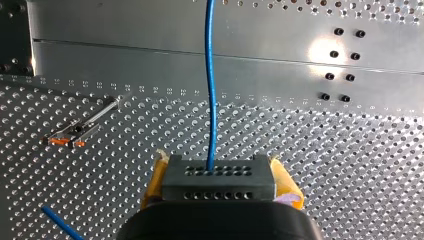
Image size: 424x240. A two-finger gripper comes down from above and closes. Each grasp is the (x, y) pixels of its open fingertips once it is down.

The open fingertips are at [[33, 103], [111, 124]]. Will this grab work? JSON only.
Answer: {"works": false, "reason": "slips"}

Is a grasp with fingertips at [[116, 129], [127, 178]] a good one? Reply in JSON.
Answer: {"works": false, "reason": "misses"}

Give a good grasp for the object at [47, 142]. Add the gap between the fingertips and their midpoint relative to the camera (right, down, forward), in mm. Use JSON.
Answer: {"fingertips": [[43, 122], [104, 141]], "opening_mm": 64, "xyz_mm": [-146, 4, 317]}

